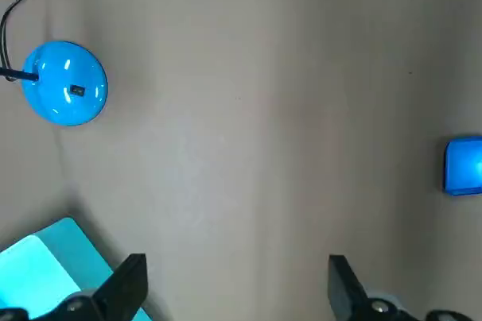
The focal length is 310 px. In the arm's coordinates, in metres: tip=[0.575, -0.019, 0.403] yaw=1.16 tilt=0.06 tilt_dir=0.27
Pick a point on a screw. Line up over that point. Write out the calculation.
Screw: at (378, 306)
Going straight down, the gripper lands at: (246, 148)
Offset right in the image ≈ 0.046 m
Offset up in the image ≈ 0.015 m (as if seen from straight overhead; perspective puts the point's pixel below the landing spot)
Image right, in the arm's axes = (cos(yaw), sin(yaw)) = (cos(1.16), sin(1.16)) = (0.399, 0.917)
Image up, in the arm's axes = (-sin(yaw), cos(yaw)) = (-0.917, 0.399)
Move = offset right × image right + offset up × image up = 0.046 × (0.399, 0.917) + 0.015 × (-0.917, 0.399) = (0.005, 0.048) m
Goal = tip + move = (0.575, -0.019) + (0.005, 0.048) = (0.580, 0.029) m
Distance to move = √(0.005² + 0.048²) = 0.048 m
Lined up to begin with (within 0.02 m)? 0.048 ≥ 0.02, so no
